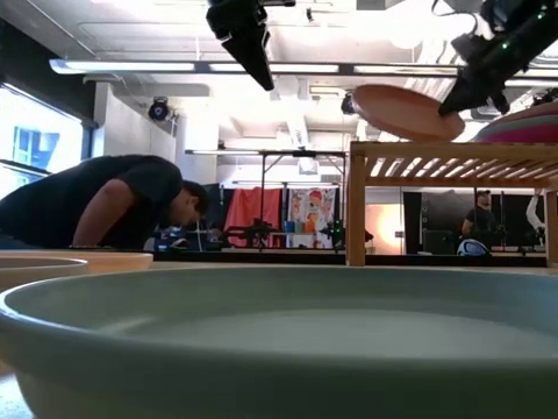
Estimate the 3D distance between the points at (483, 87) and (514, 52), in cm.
6.9
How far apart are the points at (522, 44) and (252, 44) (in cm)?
40.0
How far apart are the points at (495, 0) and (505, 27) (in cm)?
4.4
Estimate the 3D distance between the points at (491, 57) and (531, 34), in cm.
6.1
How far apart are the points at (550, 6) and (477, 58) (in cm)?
16.8
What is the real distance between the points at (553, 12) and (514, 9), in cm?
5.7
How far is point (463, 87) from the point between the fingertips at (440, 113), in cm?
5.5
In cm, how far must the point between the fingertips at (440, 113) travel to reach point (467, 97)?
5.6
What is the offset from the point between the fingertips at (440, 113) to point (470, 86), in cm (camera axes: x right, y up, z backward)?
3.7, 3.3, 4.0
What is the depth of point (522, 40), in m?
0.570
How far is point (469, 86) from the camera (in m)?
0.617
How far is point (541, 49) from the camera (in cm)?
57.6
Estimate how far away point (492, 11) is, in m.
0.621
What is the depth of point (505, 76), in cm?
59.5
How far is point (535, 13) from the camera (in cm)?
56.6
